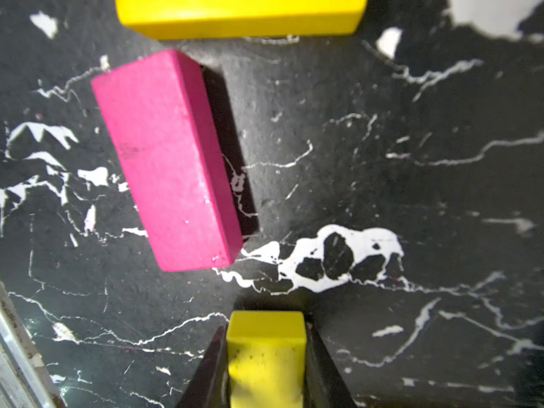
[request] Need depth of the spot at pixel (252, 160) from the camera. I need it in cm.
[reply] Approx. 7.7 cm.
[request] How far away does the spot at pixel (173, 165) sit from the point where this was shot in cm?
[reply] Approx. 6.7 cm.
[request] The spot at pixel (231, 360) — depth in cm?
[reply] Approx. 7.3 cm.
